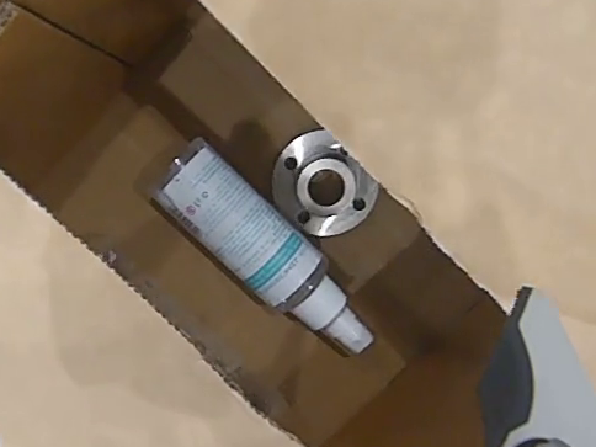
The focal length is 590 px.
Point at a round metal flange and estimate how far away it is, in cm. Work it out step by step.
Position in the image: (323, 189)
Edges: (284, 149), (355, 225)
Size in pixels = sqrt((355 - 284)^2 + (225 - 149)^2) = 104 px
Physical size: about 5.7 cm
Depth = focal length * physical size / size in pixels = 590 * 5.7 / 104 = 32.3 cm
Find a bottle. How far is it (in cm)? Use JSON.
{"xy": [202, 192], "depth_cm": 29.7}
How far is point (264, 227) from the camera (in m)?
0.303
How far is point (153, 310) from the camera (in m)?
0.175
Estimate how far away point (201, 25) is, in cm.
31.2
